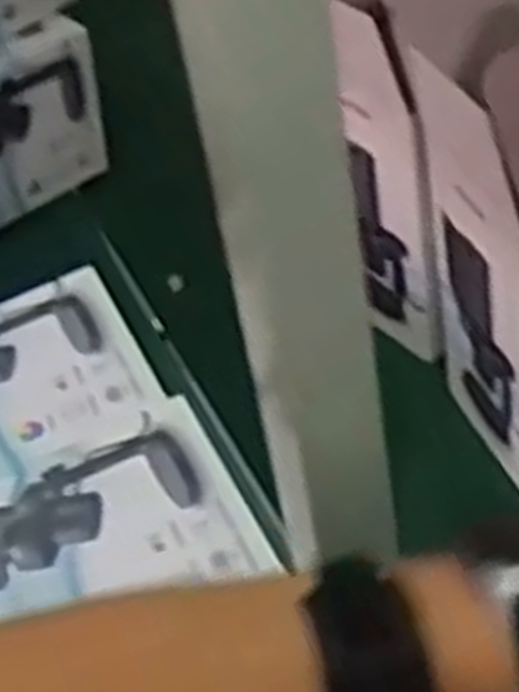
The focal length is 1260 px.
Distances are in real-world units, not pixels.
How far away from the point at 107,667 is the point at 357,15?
1.637ft

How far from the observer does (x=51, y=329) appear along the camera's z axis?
872mm

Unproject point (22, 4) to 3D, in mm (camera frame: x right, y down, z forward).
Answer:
(-205, -296, 1069)

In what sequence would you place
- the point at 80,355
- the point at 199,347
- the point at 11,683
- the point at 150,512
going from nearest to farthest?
the point at 11,683 → the point at 150,512 → the point at 80,355 → the point at 199,347

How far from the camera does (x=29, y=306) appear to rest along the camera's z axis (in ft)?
2.910

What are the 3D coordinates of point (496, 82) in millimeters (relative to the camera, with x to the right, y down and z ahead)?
(121, -135, 640)

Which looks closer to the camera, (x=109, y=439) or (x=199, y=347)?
(x=109, y=439)

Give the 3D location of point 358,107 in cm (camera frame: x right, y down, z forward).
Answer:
(6.7, -16.0, 84.2)

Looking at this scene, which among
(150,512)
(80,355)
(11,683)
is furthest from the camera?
(80,355)

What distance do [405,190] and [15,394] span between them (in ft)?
0.985

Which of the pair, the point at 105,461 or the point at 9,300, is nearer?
the point at 105,461

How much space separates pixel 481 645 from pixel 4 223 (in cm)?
82.2

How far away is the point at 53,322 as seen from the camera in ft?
2.878

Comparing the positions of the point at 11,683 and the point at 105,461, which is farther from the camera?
the point at 105,461

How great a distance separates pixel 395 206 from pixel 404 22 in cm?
16.0

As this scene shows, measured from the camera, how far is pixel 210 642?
0.403 meters

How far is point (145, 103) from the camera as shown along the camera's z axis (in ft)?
3.735

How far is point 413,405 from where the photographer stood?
106.4 centimetres

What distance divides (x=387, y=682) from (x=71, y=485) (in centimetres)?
39.3

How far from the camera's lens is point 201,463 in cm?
76.3

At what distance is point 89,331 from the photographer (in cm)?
87.8

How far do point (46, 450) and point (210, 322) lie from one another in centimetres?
33.6

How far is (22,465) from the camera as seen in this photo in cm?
77.8
